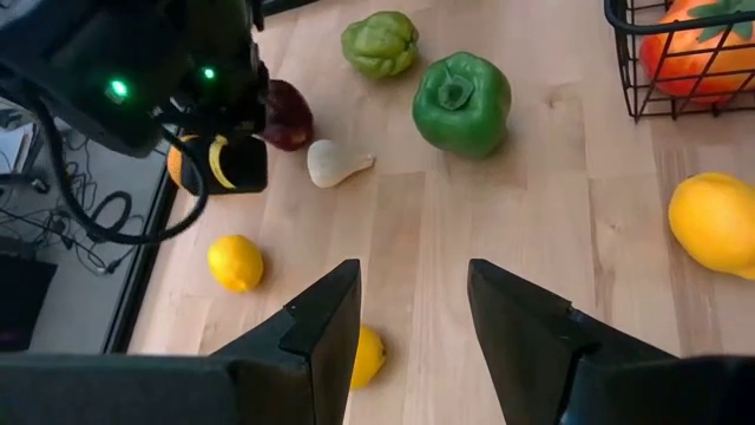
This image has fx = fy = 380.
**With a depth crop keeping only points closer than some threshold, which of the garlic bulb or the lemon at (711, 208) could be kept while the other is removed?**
the lemon

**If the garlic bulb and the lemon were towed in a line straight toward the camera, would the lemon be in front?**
yes

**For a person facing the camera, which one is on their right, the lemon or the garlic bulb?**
the garlic bulb

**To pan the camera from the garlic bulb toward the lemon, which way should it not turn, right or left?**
left

